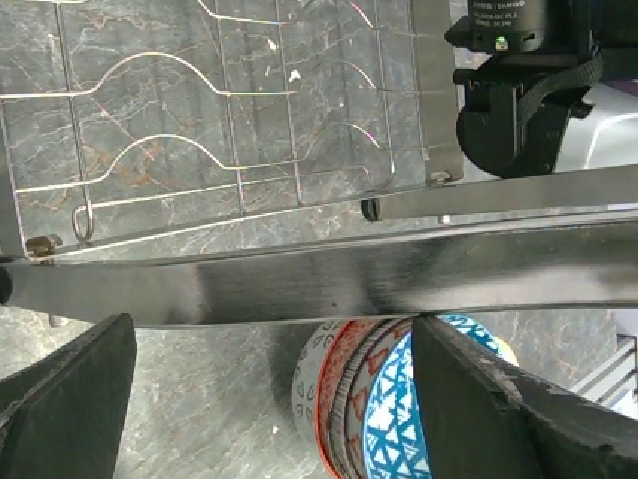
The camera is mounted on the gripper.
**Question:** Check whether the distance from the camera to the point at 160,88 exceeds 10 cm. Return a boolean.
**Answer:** True

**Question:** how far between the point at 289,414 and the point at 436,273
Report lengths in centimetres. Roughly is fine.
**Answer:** Roughly 28 cm.

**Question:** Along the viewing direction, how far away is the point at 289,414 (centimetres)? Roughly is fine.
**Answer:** Roughly 39 cm.

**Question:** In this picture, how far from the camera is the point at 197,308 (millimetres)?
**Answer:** Roughly 152 mm.

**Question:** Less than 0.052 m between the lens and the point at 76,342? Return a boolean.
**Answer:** False

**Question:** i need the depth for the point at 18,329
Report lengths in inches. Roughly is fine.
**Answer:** Roughly 11 in.

